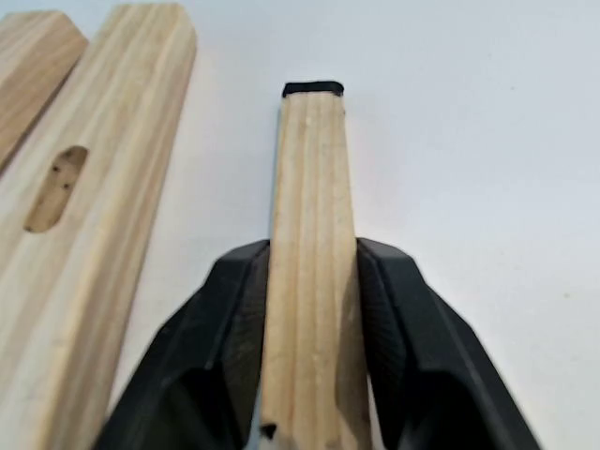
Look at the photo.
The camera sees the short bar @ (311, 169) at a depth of 10.9 centimetres.
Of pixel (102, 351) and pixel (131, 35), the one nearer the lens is pixel (102, 351).
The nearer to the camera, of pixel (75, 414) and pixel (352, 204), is pixel (75, 414).
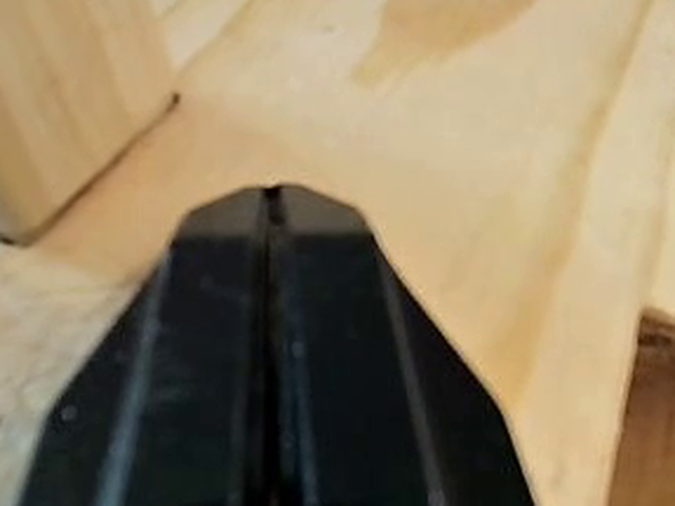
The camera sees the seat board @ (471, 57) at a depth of 13.7 centimetres.
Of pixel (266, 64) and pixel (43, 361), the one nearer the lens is pixel (43, 361).
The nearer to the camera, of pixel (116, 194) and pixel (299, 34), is pixel (116, 194).
